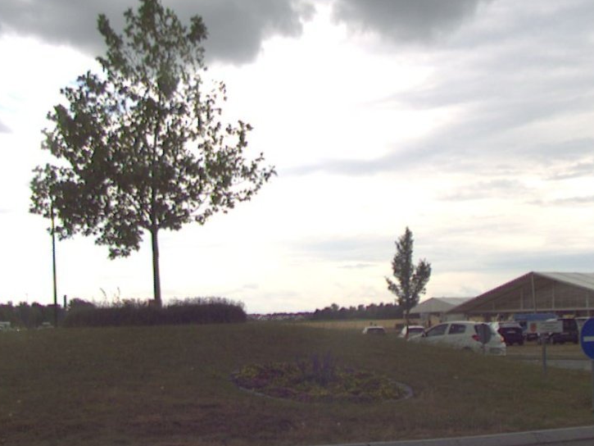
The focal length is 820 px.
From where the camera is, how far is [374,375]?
1272cm

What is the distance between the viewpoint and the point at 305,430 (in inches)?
357

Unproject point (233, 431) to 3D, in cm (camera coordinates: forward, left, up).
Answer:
(911, 73, -231)

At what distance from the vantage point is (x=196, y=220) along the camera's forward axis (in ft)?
65.3

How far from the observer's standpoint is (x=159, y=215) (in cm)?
1899

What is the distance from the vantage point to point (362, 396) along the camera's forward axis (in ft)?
36.8

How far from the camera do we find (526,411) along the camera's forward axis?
11.1 meters

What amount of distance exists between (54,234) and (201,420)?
1079 cm

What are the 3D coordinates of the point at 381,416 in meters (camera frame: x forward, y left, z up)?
(9.97, -1.04, -2.32)

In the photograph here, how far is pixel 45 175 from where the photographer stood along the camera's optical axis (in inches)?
787

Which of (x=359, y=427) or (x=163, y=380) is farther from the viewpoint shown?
(x=163, y=380)

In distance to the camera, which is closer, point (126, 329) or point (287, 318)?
point (126, 329)

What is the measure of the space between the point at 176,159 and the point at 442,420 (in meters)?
9.26

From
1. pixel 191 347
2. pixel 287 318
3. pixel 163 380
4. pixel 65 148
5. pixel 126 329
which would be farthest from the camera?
pixel 65 148

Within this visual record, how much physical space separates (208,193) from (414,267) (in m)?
21.3

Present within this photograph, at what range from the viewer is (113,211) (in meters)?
21.1

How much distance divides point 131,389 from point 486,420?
4669 millimetres

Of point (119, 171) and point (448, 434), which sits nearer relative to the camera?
point (448, 434)

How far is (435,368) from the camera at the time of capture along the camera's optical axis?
13855 mm

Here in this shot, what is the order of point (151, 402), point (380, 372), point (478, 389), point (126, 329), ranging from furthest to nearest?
1. point (126, 329)
2. point (380, 372)
3. point (478, 389)
4. point (151, 402)

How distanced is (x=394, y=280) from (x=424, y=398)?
88.8 feet

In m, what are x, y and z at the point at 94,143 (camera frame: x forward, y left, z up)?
(19.29, 4.77, 1.80)

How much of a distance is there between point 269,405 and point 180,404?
1.13 meters
